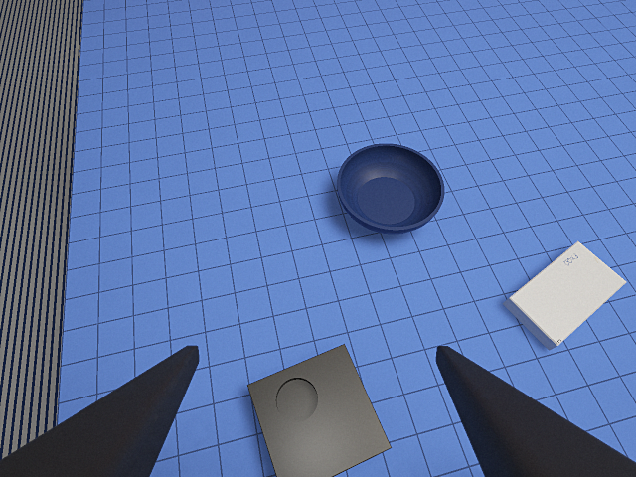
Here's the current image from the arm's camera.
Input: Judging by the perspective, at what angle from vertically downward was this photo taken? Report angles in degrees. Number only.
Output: 30
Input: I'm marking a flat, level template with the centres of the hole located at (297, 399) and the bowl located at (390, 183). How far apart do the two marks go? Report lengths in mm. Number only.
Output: 168
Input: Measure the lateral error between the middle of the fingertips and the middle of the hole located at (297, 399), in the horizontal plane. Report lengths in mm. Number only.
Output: 14
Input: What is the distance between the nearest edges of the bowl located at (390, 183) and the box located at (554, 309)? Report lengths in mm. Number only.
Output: 75
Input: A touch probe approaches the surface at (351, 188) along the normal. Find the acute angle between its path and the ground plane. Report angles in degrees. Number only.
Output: 52
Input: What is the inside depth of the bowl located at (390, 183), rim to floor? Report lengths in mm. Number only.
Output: 21
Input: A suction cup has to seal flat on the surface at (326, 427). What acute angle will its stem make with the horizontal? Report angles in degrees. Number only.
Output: 90
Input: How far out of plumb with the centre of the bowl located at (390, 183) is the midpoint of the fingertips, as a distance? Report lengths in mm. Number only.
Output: 172
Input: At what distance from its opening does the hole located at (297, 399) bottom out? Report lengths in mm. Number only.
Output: 6
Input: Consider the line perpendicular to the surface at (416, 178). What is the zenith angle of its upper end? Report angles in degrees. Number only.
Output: 41
